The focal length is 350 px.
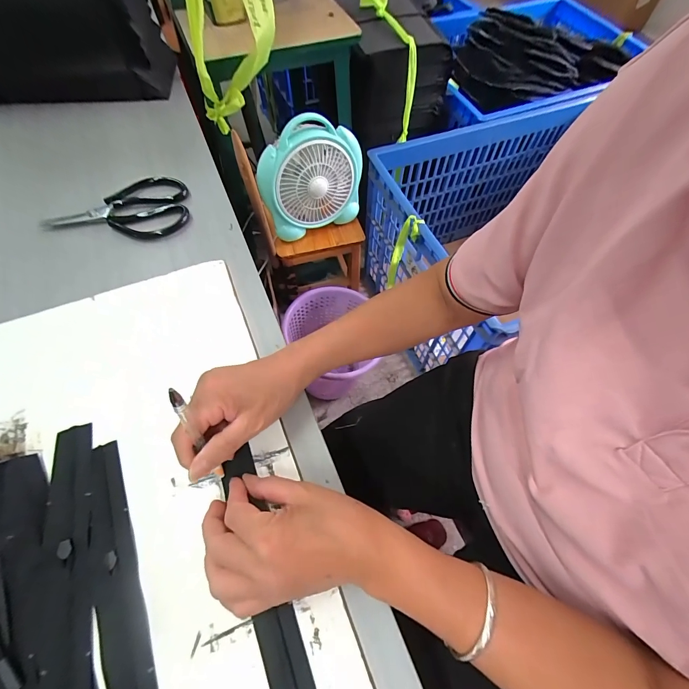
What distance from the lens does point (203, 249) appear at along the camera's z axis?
0.448 m

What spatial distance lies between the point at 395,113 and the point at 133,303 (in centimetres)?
100.2

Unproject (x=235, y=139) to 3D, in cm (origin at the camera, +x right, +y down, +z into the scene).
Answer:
(-18.1, -34.1, 57.7)

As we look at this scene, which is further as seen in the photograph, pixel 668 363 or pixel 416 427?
pixel 416 427

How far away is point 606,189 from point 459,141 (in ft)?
3.135

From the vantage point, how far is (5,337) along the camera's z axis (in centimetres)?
36.8

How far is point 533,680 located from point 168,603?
26.3cm

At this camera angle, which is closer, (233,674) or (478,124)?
(233,674)

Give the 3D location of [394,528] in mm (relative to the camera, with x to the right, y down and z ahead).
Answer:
(39, 142, 268)

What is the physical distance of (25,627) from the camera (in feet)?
0.822

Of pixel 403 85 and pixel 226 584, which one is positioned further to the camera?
pixel 403 85

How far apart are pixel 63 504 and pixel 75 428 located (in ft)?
0.225

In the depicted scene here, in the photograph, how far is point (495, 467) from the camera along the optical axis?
357mm

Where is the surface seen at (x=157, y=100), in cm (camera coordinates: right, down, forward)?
(-31.2, -40.8, 58.0)

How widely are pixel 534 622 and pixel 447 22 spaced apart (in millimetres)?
1736

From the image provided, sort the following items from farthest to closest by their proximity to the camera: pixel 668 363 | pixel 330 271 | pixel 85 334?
1. pixel 330 271
2. pixel 85 334
3. pixel 668 363

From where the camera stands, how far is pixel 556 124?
109.6 centimetres

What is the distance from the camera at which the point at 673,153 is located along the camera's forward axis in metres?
0.176

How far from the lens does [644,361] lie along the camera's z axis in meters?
0.202

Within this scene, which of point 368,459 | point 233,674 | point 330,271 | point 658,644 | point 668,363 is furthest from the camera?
point 330,271

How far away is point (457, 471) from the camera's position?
0.476 meters

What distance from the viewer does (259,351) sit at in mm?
385

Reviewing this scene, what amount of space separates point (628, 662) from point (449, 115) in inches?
50.15
